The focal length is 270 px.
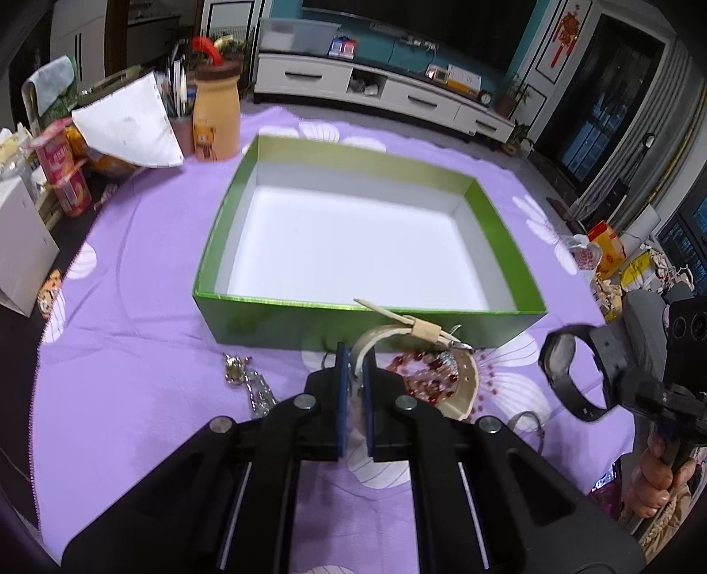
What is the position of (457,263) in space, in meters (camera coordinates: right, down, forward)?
(0.125, -0.020, 0.311)

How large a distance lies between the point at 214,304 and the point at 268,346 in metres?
0.068

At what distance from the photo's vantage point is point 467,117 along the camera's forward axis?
1693mm

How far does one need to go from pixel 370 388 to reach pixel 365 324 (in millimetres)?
84

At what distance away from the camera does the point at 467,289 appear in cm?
29.1

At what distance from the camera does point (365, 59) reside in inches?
57.30

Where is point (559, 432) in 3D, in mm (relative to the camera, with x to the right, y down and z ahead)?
(237, 175, 206)

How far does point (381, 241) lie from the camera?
30.0cm

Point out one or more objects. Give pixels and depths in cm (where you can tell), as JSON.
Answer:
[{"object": "white carton", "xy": [22, 247]}, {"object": "tan bear bottle", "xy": [217, 115], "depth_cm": 27.0}, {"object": "silver trinket", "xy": [248, 384], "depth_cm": 17.2}, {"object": "open green box", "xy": [504, 230], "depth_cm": 26.1}, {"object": "cream strap watch", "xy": [464, 384], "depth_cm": 13.7}]

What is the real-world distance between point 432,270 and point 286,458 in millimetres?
268

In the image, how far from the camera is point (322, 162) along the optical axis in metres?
0.287

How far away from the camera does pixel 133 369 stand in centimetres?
15.4

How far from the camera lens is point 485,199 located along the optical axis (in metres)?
0.293

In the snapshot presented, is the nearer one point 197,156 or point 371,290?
point 371,290

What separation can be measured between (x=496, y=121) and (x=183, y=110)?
228.6 centimetres

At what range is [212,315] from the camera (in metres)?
0.154

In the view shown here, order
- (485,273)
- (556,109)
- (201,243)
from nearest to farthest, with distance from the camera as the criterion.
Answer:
(201,243)
(485,273)
(556,109)

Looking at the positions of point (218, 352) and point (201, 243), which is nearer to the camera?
point (218, 352)
